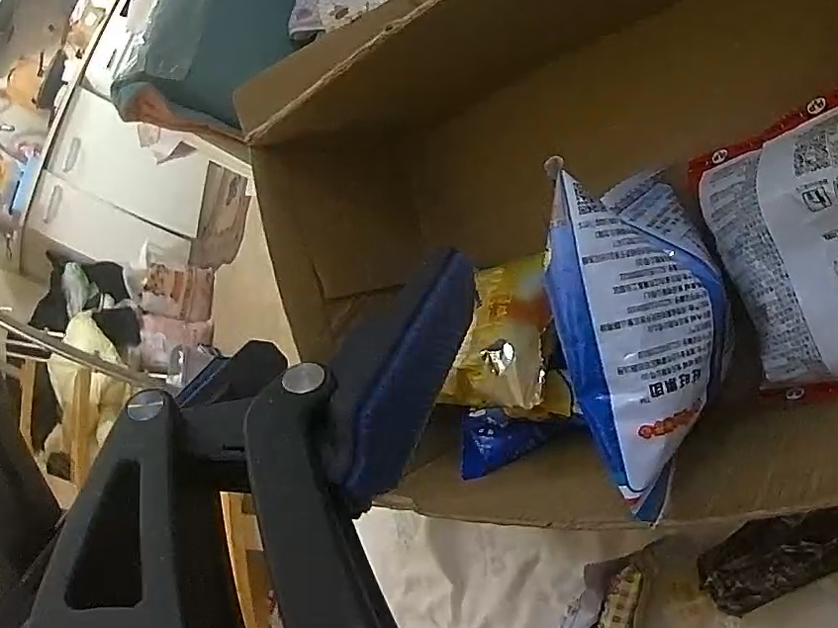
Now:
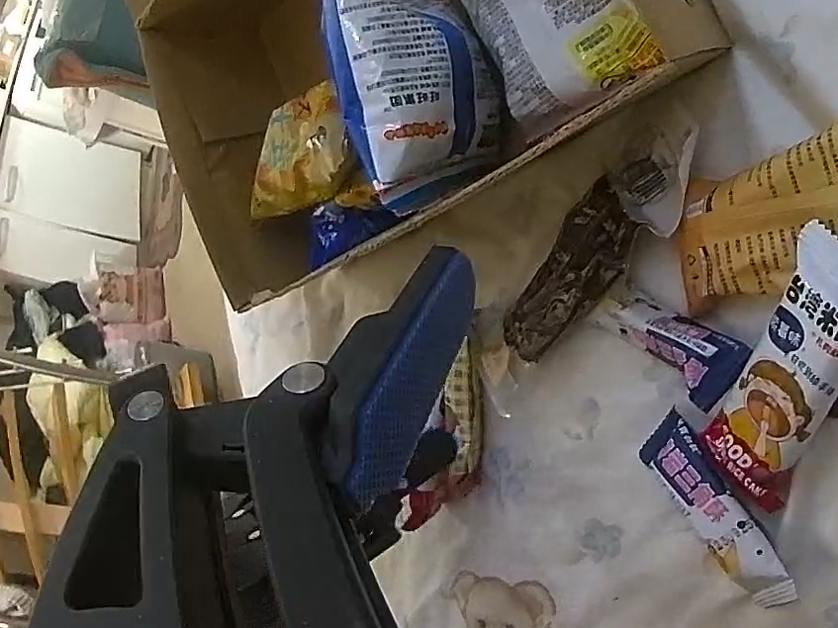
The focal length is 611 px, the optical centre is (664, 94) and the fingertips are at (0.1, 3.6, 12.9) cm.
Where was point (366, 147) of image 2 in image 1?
[611, 440]
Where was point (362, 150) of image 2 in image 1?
[604, 441]
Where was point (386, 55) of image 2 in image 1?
[644, 328]
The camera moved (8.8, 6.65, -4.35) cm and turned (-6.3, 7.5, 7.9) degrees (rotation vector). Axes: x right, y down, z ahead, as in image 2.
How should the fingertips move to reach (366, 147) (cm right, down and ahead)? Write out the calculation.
Match in image 1: (611, 440)
Lens distortion: too large to triangulate
Estimated depth ≈ 21.0 cm
Right of the camera ≈ -11.2 cm
Down from the camera ≈ 2.0 cm
Offset = (right, down, depth) - fingertips = (-11.2, 2.0, 21.0) - (0.1, 3.6, 12.9) = (-11.3, -1.6, 8.1) cm
Would closing now pinch that exact spot? no
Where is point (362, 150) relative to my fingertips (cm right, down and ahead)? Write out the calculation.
Match in image 1: (604, 441)
Lens distortion: too large to triangulate
Estimated depth ≈ 21.0 cm
Right of the camera ≈ -11.4 cm
Down from the camera ≈ 2.1 cm
Offset = (right, down, depth) - fingertips = (-11.4, 2.1, 21.0) - (0.1, 3.6, 12.9) = (-11.5, -1.5, 8.1) cm
Would closing now pinch that exact spot? no
